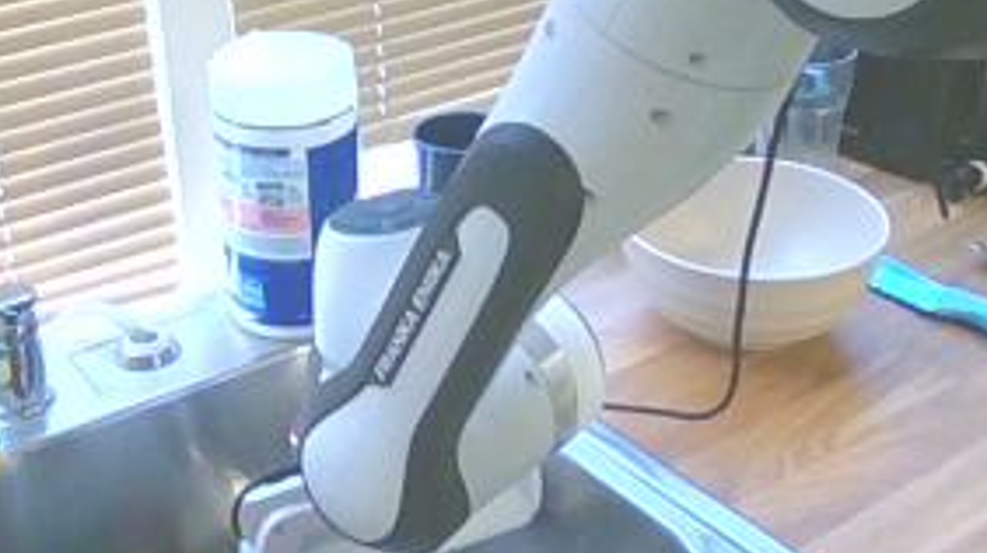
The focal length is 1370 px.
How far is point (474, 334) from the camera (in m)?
0.61
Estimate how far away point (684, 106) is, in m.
0.56
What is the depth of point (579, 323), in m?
0.74
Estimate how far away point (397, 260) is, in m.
0.75
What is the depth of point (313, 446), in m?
0.69
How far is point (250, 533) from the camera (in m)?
0.83
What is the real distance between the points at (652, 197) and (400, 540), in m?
0.21
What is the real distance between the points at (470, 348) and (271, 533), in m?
0.27
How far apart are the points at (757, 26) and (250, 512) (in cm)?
44.9
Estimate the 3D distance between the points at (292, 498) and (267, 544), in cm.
3.0
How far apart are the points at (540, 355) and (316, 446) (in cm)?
12.8
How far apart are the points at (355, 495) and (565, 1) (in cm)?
26.2
